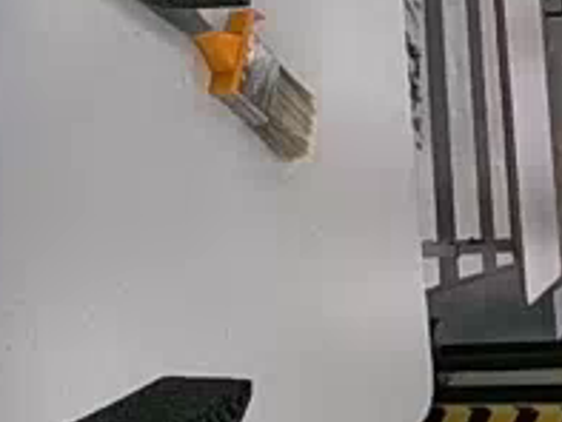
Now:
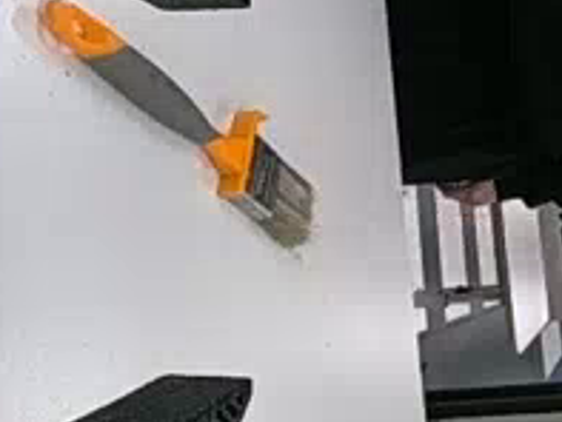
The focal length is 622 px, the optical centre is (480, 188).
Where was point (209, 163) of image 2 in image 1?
[200, 57]
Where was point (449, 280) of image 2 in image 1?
[462, 232]
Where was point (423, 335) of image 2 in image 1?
[433, 291]
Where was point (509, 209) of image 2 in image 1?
[524, 163]
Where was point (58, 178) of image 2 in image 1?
[28, 46]
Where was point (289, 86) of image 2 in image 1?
out of view
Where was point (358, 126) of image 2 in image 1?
[364, 48]
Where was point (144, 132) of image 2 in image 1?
[126, 14]
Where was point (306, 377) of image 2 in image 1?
[304, 295]
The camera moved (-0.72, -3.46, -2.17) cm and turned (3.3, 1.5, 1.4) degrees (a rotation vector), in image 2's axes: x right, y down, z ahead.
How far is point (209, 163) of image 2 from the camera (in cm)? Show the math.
Same point in image 1: (200, 57)
Lens distortion: small
Without the rotation = (200, 57) rotated by (-3.3, -1.5, -1.4) degrees = (180, 100)
Shift in y = 100 - 163 = -63 px
Pixels from centre = 100 - 188 = -88 px
Depth = (focal length * move down - pixels from centre * move ahead) / shift = (622 * (-3.46) - (-88) * (-2.17)) / (-63) = (-2152.12 - 190.96) / (-63) = -2343.08 / (-63) = 37.2 cm
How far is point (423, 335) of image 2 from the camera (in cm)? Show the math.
Same point in image 1: (433, 291)
Lens distortion: small
Without the rotation = (433, 291) rotated by (-3.3, -1.5, -1.4) degrees = (419, 330)
Shift in y = 330 - 335 = -5 px, too small to triangulate
Depth: about 302.7 cm
